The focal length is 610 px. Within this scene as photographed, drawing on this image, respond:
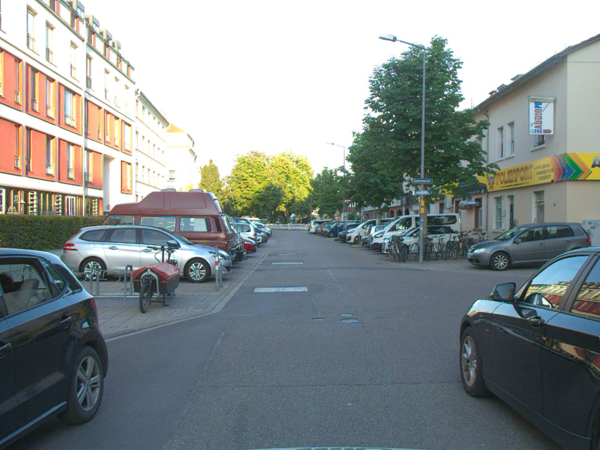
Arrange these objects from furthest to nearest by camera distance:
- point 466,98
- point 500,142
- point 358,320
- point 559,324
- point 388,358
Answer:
point 500,142 → point 466,98 → point 358,320 → point 388,358 → point 559,324

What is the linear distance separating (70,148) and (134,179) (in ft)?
54.7

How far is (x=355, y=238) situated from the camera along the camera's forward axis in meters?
47.6

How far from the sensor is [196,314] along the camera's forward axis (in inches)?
421

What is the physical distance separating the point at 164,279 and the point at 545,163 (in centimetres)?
1991

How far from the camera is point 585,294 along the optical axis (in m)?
3.88

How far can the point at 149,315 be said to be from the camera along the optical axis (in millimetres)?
10572

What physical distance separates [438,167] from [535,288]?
24669mm

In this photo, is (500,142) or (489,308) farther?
(500,142)

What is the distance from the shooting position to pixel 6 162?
33246 millimetres

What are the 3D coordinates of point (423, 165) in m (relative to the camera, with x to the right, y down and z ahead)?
(5.57, -2.55, 27.37)

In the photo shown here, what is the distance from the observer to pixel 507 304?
501 centimetres

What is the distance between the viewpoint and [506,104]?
3111cm

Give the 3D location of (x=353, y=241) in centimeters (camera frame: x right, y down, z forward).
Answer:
(422, 121, 4770)

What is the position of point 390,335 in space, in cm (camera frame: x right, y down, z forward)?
(125, 146, 843)

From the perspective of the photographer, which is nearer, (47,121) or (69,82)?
(47,121)

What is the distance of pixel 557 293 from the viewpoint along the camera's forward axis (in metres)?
4.46

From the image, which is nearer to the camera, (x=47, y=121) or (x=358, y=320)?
(x=358, y=320)

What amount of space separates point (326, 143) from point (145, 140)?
2144cm

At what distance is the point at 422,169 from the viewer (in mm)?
28906

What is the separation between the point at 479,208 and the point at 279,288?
80.4ft

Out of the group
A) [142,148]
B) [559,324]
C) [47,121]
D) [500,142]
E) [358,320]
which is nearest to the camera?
[559,324]

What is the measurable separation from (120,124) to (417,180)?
123ft
